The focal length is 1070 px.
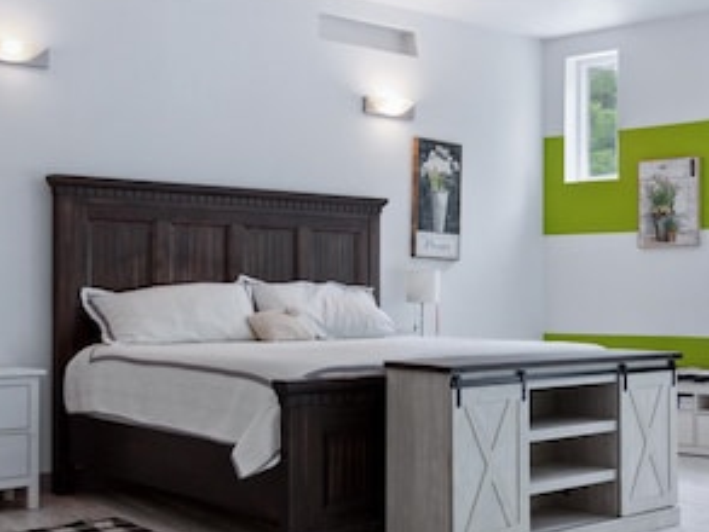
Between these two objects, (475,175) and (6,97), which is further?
(475,175)

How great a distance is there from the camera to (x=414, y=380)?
402cm

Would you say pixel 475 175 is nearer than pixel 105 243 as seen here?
No

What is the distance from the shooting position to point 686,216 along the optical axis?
7.31 m

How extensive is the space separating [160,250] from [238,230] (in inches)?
19.5

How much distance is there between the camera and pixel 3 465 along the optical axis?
529 cm

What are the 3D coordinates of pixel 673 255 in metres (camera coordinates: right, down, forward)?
(2.26, -0.08, 7.39)

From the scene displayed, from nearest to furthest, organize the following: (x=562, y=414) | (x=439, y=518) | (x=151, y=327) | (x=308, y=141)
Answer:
(x=439, y=518) → (x=562, y=414) → (x=151, y=327) → (x=308, y=141)

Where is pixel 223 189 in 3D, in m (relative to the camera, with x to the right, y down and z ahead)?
(-0.74, -0.43, 6.34)

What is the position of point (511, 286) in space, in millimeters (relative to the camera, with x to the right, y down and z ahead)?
(1196, 156, 8044)

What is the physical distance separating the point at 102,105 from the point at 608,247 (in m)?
3.75

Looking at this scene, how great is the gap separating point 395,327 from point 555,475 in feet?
9.19

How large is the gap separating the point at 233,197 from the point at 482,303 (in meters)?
2.28

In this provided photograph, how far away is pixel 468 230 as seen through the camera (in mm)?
7760

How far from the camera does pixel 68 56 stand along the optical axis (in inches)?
236

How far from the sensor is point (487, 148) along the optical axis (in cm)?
790

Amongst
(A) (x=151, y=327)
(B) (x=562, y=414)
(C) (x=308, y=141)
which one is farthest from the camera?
(C) (x=308, y=141)

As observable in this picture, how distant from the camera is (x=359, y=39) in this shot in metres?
7.24

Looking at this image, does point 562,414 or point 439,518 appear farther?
point 562,414

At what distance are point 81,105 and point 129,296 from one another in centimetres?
109

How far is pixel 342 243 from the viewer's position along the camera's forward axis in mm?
6864

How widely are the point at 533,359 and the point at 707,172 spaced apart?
3.59 m

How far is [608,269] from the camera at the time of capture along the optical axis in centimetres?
782
